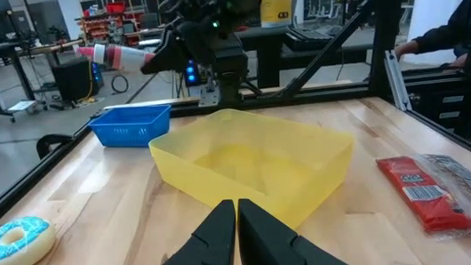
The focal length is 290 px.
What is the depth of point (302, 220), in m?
0.35
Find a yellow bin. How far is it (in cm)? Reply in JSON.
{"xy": [242, 155], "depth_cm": 51.8}
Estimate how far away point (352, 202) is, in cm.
36.8
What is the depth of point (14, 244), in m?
0.33
